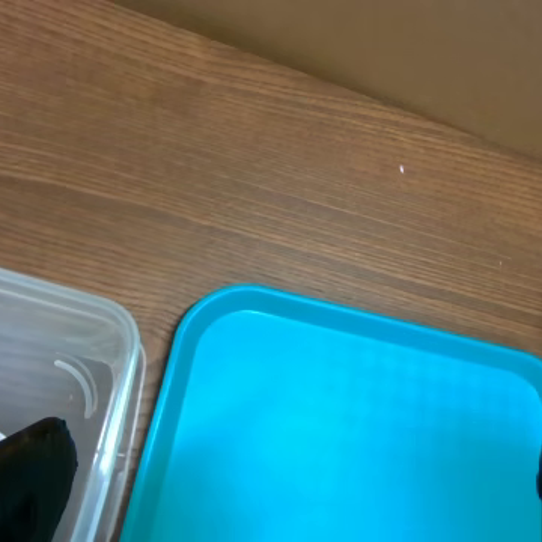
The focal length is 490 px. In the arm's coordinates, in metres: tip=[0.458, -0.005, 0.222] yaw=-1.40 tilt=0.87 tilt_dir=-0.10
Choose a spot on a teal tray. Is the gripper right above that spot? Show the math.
Teal tray: at (348, 428)
Spot straight below the gripper: (190, 455)
Gap right in the image ≈ 0.103 m
Gap up in the image ≈ 0.019 m
Image right, in the arm's axes = (cos(yaw), sin(yaw)) = (cos(-1.40), sin(-1.40)) = (0.170, -0.985)
Image up, in the arm's axes = (-sin(yaw), cos(yaw)) = (0.985, 0.170)
Move = gap right · image right + gap up · image up = 0.103 · (0.170, -0.985) + 0.019 · (0.985, 0.170) = (0.036, -0.098) m
Goal = tip + move = (0.458, -0.005) + (0.036, -0.098) = (0.494, -0.103) m
Distance to move = √(0.036² + (-0.098)²) = 0.104 m
Lined up (within 0.02 m)? 0.104 ≥ 0.02, so no
